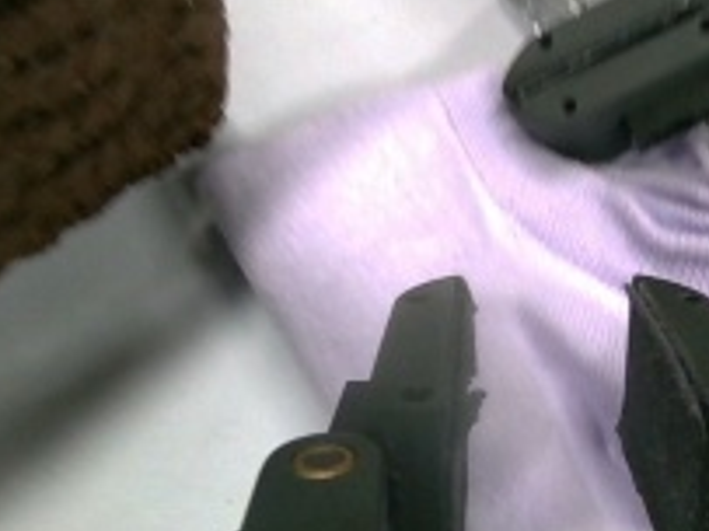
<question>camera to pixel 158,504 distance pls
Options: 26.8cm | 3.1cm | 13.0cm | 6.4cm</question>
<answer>13.0cm</answer>
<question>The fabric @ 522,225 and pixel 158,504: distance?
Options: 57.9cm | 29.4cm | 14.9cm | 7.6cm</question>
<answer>7.6cm</answer>
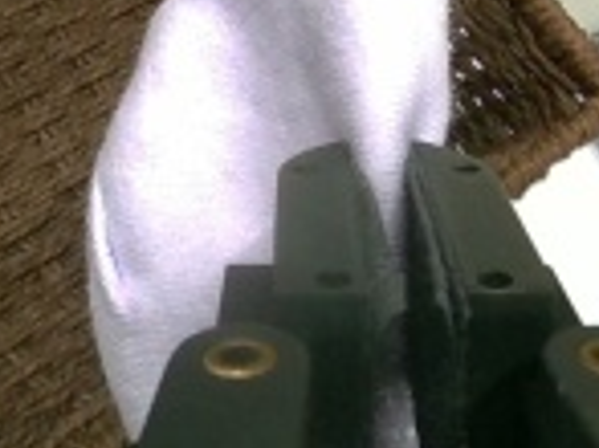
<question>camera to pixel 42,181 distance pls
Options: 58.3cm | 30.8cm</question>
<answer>30.8cm</answer>
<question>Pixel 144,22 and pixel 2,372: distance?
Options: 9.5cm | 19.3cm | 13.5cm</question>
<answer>13.5cm</answer>
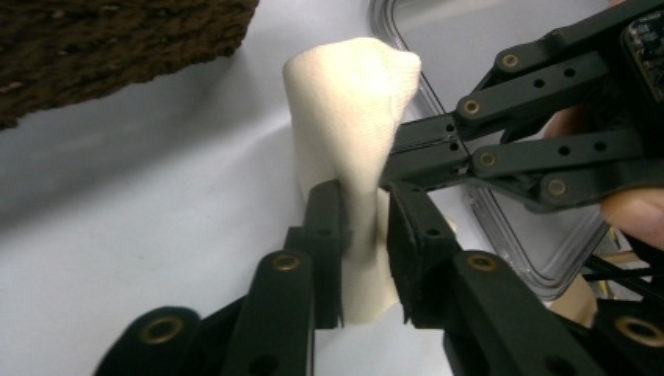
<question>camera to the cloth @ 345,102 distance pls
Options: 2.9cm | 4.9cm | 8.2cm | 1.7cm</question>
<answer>8.2cm</answer>
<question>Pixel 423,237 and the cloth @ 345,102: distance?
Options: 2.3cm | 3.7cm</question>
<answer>3.7cm</answer>
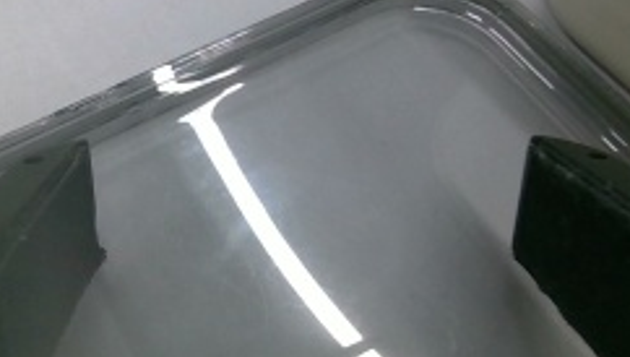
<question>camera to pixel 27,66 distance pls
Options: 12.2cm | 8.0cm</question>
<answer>12.2cm</answer>
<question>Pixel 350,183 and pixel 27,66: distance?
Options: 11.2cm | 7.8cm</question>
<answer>7.8cm</answer>
